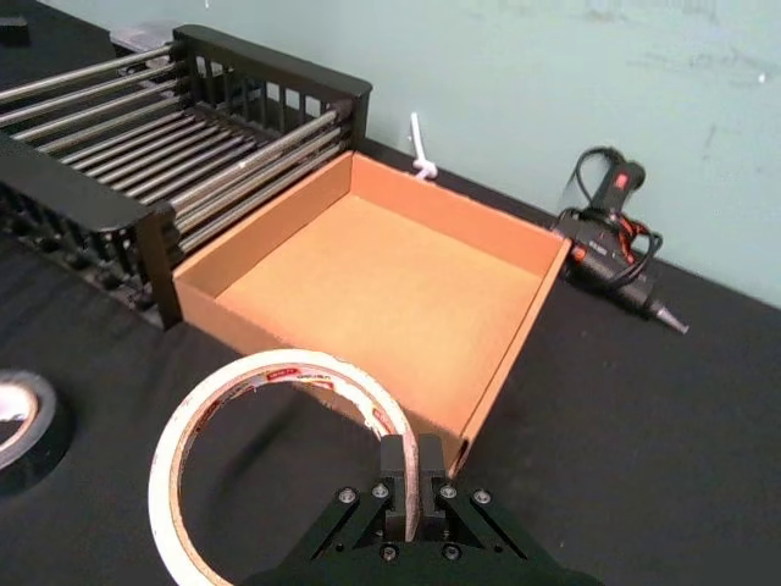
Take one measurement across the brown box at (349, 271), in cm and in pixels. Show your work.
Actual span ≈ 19.8 cm
Edges: (248, 217), (514, 359)
Apparent span = √((514 - 248)² + (359 - 217)²) = 302 px
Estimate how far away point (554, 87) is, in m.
0.397
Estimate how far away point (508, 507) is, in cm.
24.8
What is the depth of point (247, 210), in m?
0.328
